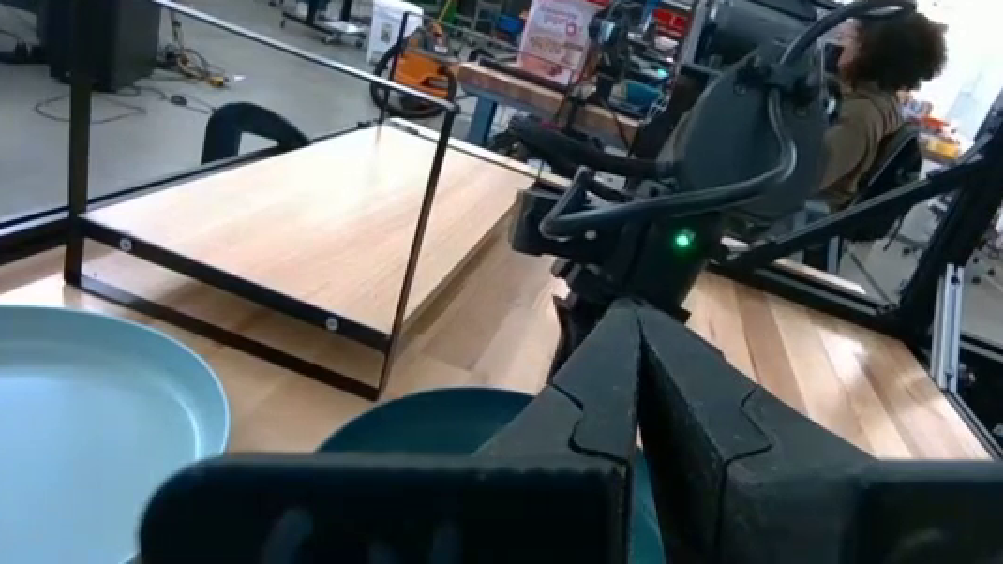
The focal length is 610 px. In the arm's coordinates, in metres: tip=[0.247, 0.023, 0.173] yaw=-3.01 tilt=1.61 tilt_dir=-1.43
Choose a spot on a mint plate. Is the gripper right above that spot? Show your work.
Mint plate: pixel (77, 424)
Going straight down, the gripper lands: below the picture
Error right in the picture ≈ -0.200 m
Error up in the picture ≈ 0.140 m
Picture right, in the arm's axes = (cos(yaw), sin(yaw)) = (cos(-3.01), sin(-3.01)) = (-0.991, -0.131)
Picture up, in the arm's axes = (-sin(yaw), cos(yaw)) = (0.131, -0.991)
Move = error right × picture right + error up × picture up = -0.200 × (-0.991, -0.131) + 0.140 × (0.131, -0.991) = (0.217, -0.113) m
Goal = tip + move = (0.247, 0.023) + (0.217, -0.113) = (0.464, -0.090) m
Length of the move = √(0.217² + (-0.113)²) = 0.245 m
Lined up (within 0.02 m)? 0.245 ≥ 0.02, so no
